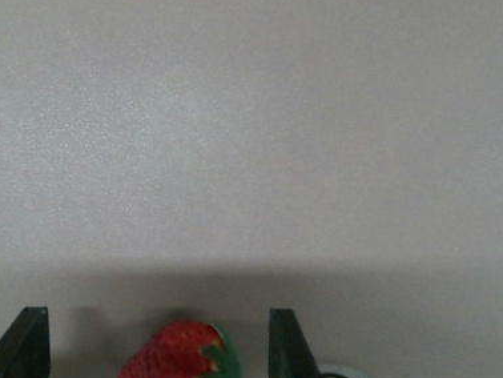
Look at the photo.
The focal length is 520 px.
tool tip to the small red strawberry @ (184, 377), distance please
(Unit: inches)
0.7 in
